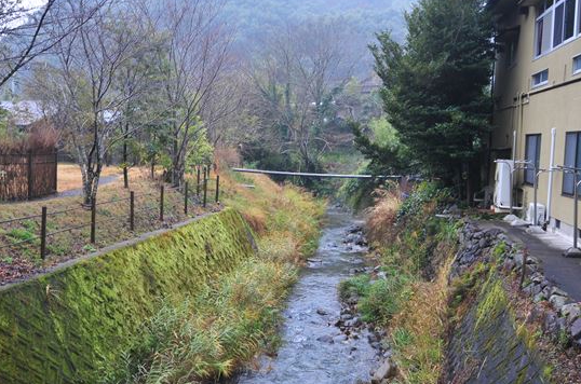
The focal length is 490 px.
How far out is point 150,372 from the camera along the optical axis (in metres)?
7.00

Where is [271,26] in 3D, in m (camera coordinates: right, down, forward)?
(-2.10, -18.43, 54.43)

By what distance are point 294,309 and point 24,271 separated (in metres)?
6.60

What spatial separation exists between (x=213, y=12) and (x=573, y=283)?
14836mm

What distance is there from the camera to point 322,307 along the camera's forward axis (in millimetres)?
12042

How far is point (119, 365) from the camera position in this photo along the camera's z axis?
23.2ft

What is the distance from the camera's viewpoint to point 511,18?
1477 cm

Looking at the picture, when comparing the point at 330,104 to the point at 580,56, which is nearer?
the point at 580,56

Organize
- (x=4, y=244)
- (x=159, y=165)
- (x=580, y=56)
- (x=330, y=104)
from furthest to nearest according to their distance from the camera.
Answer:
(x=330, y=104) > (x=159, y=165) > (x=580, y=56) > (x=4, y=244)

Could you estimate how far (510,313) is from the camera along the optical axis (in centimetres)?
636

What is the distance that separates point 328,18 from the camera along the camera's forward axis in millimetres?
50735

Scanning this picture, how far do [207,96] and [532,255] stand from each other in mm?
12465

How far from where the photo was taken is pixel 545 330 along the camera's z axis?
5337 mm

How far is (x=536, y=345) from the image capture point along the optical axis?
5199mm

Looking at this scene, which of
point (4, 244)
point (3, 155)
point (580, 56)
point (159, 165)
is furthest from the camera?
point (159, 165)

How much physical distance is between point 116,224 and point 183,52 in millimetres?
7815

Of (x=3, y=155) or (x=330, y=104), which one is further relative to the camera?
(x=330, y=104)

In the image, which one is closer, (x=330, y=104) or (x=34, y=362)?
(x=34, y=362)

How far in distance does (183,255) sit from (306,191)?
20.4m

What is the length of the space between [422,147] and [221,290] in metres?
7.99

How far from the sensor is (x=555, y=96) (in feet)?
36.0

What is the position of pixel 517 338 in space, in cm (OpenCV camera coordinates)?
(259, 167, 569)

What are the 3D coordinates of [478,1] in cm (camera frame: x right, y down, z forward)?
(566, -573, 1470)
